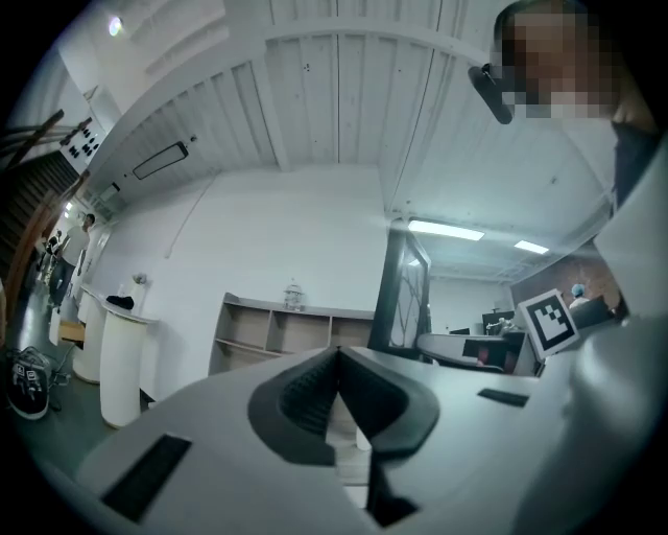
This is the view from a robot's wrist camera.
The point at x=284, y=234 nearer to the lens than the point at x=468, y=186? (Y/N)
Y
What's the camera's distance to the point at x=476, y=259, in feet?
9.1 feet
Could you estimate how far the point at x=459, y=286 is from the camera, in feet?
11.2 feet
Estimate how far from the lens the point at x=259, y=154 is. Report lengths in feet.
4.8 feet
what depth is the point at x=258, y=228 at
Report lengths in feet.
3.8 feet
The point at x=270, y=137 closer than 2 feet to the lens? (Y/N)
N
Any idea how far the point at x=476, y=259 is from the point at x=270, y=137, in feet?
13.8 feet
